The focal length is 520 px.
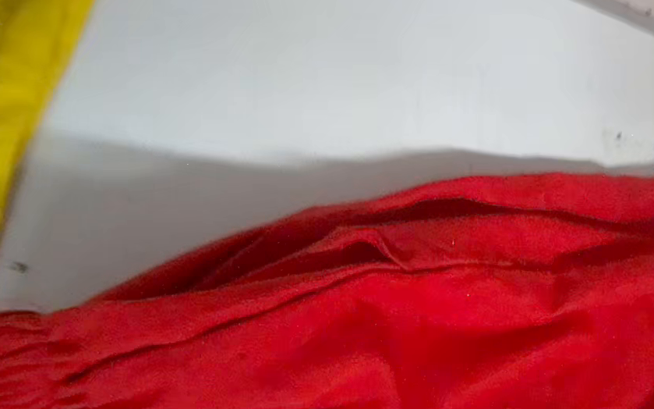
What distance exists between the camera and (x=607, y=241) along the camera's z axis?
362 mm

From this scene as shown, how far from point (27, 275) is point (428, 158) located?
8.62 inches

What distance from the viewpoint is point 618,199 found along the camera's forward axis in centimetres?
37.9

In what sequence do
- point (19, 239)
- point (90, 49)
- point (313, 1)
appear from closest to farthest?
point (19, 239)
point (90, 49)
point (313, 1)

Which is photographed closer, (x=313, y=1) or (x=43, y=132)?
(x=43, y=132)

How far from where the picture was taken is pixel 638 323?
0.373 meters

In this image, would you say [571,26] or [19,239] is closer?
[19,239]

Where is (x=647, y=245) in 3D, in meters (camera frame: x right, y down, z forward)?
(0.256, 0.032, 0.376)

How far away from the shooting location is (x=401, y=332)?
0.930 feet

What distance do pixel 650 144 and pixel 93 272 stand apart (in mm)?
428

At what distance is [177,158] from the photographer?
315mm

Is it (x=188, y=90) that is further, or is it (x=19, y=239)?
(x=188, y=90)

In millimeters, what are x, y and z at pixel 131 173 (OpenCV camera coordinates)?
(-93, -16, 308)

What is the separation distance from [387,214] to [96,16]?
18.3cm

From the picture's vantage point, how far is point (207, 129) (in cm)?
32.3

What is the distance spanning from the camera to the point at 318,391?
254 mm

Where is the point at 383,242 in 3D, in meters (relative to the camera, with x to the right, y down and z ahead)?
(0.031, 0.018, 0.273)

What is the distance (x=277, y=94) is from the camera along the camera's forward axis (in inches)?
13.26

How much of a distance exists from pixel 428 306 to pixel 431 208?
62 millimetres

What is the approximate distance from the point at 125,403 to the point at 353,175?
6.51 inches

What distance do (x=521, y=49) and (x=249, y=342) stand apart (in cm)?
29.8

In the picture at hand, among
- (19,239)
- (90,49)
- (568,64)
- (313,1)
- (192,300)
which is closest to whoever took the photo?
(192,300)

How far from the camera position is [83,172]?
0.993 feet
